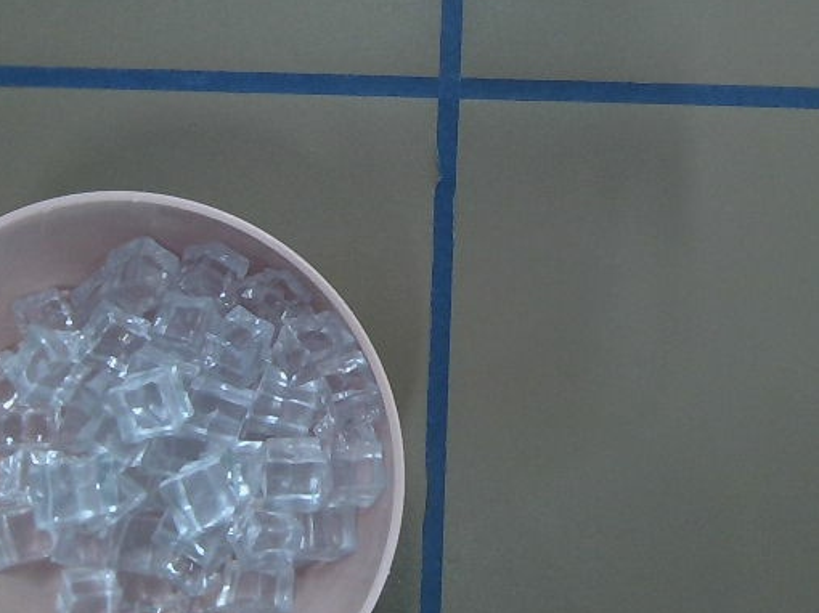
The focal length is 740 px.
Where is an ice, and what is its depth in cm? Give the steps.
Location: (89, 591)
Endpoints: (57, 605), (119, 605)
Size in pixels = 119 - 57 = 62 px
Real size ≈ 2.6 cm
Distance = focal length * real size / size in pixels = 740 * 2.6 / 62 = 31.0 cm
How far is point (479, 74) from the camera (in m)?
0.357
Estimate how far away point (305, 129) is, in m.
0.358
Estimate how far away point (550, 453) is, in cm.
35.9
